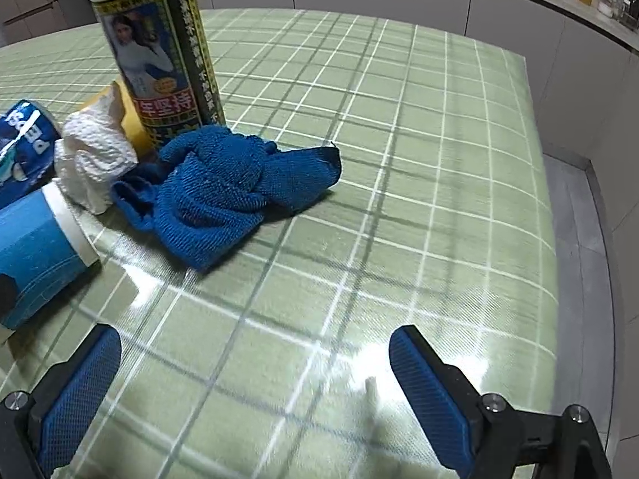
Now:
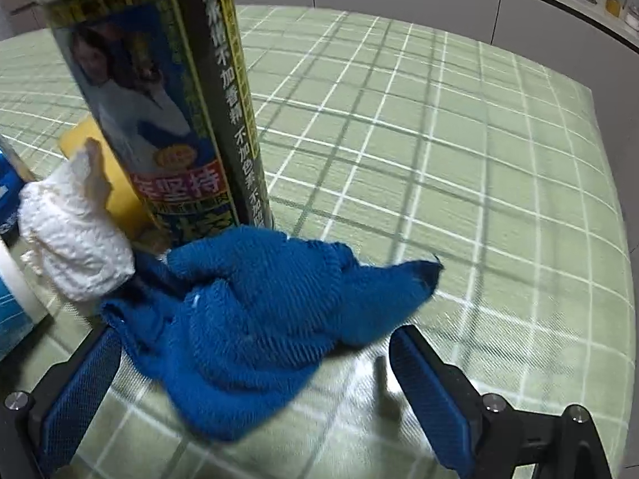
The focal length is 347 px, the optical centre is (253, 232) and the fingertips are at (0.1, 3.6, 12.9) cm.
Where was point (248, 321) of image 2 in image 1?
[206, 172]
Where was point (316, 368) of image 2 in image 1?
[255, 219]
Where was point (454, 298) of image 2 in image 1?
[364, 186]
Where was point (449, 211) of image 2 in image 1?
[364, 136]
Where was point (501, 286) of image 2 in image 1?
[406, 180]
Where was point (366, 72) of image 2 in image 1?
[312, 53]
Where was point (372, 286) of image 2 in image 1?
[288, 161]
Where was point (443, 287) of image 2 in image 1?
[353, 180]
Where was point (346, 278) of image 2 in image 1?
[271, 157]
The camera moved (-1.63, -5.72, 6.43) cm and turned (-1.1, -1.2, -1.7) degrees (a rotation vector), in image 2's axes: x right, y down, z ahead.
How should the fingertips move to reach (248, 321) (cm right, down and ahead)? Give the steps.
Same point in image 1: (206, 172)
Lens distortion: small
Corrected for the turn = (206, 172) rotated by (1.1, 1.2, 1.7) degrees = (215, 164)
Disparity in y = 164 - 321 = -157 px
Pixels from centre = 164 - 232 = -68 px
Depth = (focal length × move down - pixels from centre × move ahead) / disparity = (347 × (-5.72) - (-68) × 6.43) / (-157) = (-1984.84 - (-437.24)) / (-157) = -1547.6 / (-157) = 9.9 cm
Right of the camera = (x - centre x) × depth / focal length = (248 - 253) × 9.9 / 347 = -0.1 cm
Down from the camera = (y - centre y) × depth / focal length = (321 - 232) × 9.9 / 347 = 2.5 cm
From the fingertips = (right, down, depth) - fingertips = (-0.1, 2.5, 9.9) - (0.1, 3.6, 12.9) = (-0.2, -1.1, -3.0) cm
Between the fingers? no
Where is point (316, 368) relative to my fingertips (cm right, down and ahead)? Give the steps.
Same point in image 1: (255, 219)
Lens distortion: small
Corrected for the turn = (255, 219) rotated by (1.1, 1.2, 1.7) degrees = (263, 212)
Disparity in y = 212 - 368 = -156 px
Pixels from centre = 212 - 232 = -20 px
Depth = (focal length × move down - pixels from centre × move ahead) / disparity = (347 × (-5.72) - (-20) × 6.43) / (-156) = (-1984.84 - (-128.6)) / (-156) = -1856.24 / (-156) = 11.9 cm
Right of the camera ≈ 2.3 cm
Down from the camera ≈ 5.0 cm
From the fingertips = (right, down, depth) - fingertips = (2.3, 5.0, 11.9) - (0.1, 3.6, 12.9) = (2.2, 1.4, -1.0) cm
Between the fingers? maybe
